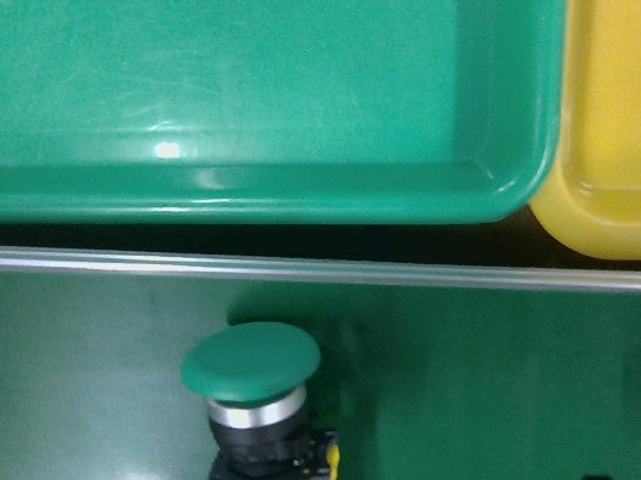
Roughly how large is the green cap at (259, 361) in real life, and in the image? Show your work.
True span ~ 4.0 cm
Edge pixels: (182, 373), (319, 352)
Span in the image = sqrt((319 - 182)**2 + (373 - 352)**2) = 139 px
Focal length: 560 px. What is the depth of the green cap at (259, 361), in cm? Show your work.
Depth = focal length * true span / span in the image = 560 * 4.0 / 139 = 16.1 cm
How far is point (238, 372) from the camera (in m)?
0.163
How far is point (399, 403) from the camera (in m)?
0.180
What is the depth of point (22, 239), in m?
0.228
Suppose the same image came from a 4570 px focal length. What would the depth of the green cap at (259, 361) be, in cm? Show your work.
Depth = focal length * true span / span in the image = 4570 * 4.0 / 139 = 131.5 cm
